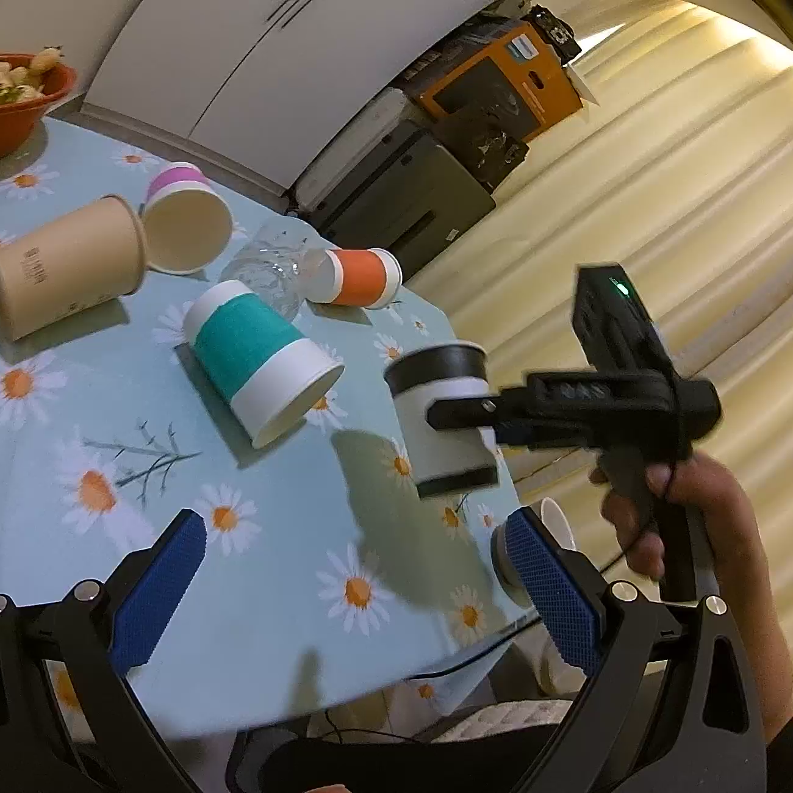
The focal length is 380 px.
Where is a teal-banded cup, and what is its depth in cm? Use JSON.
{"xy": [269, 373], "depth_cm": 20.1}
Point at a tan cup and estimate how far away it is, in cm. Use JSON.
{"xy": [86, 257], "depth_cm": 15.0}
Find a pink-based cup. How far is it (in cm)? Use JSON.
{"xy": [188, 221], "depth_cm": 22.7}
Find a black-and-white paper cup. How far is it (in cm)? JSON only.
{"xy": [449, 461], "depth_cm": 21.5}
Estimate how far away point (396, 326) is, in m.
0.49
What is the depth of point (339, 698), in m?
0.18
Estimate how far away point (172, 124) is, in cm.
100.4
